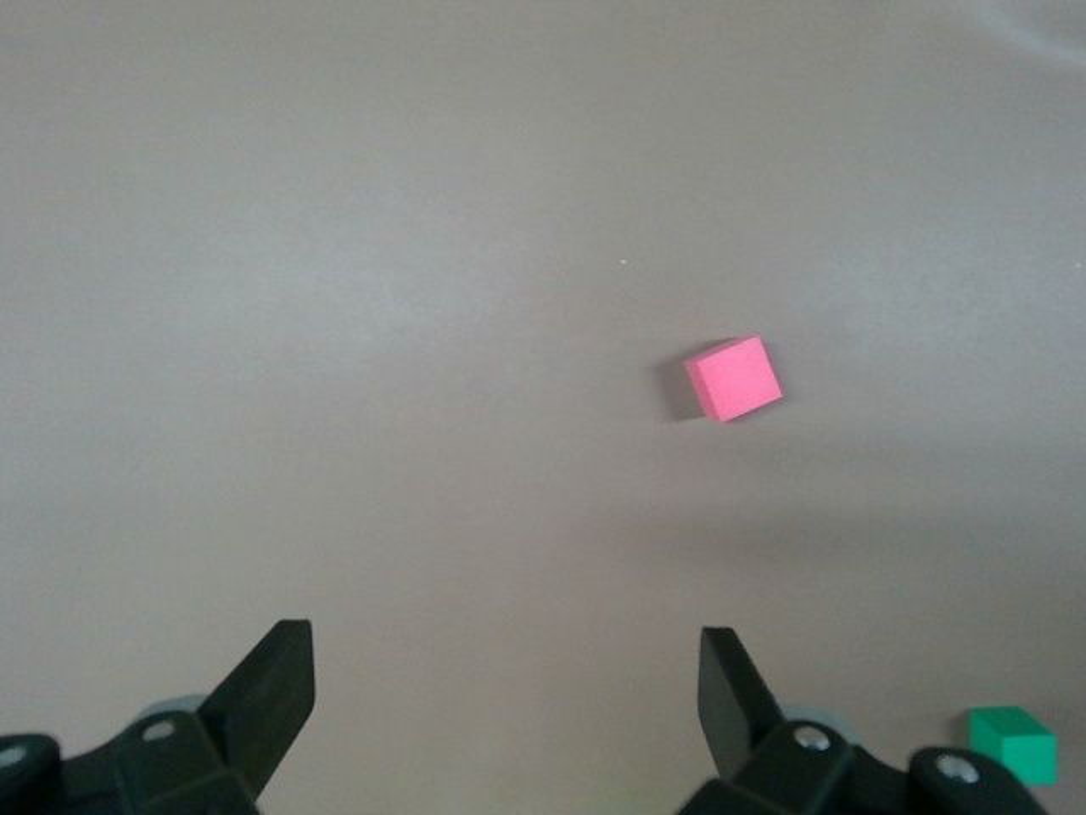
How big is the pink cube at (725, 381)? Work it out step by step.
Physical size ≈ 6.6 cm
Opposite edges: (698, 393), (768, 364)
Size in pixels = √((768 - 698)² + (393 - 364)²) = 76 px
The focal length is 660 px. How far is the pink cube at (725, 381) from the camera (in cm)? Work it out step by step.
Distance = focal length · physical size / size in pixels = 660 · 6.6 / 76 = 57.3 cm
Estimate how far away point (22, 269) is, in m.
0.644
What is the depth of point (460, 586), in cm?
66.7
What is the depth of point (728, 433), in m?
0.646
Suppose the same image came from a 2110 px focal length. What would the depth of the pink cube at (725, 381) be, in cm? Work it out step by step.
Distance = focal length · physical size / size in pixels = 2110 · 6.6 / 76 = 183.2 cm
